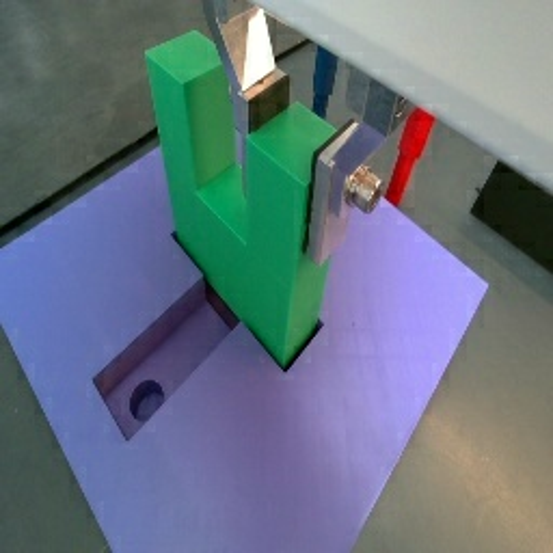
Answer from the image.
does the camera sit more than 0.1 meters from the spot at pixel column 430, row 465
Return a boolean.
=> True
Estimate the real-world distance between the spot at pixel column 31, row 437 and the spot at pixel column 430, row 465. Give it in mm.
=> That's roughly 256 millimeters.
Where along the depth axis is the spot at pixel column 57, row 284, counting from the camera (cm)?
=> Estimated at 20 centimeters.
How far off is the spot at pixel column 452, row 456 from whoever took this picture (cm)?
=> Roughly 22 centimeters.
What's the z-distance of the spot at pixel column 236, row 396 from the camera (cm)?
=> The spot at pixel column 236, row 396 sits about 18 centimeters away.
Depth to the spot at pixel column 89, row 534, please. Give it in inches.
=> Looks like 7 inches.
